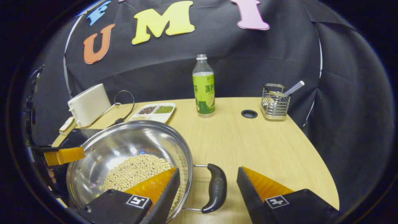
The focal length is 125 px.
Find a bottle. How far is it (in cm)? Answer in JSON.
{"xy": [203, 86], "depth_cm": 33.7}
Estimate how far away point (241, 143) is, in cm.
28.4
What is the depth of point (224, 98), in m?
0.53
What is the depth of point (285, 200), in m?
0.06
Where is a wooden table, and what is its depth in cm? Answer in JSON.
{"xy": [253, 146], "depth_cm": 27.2}
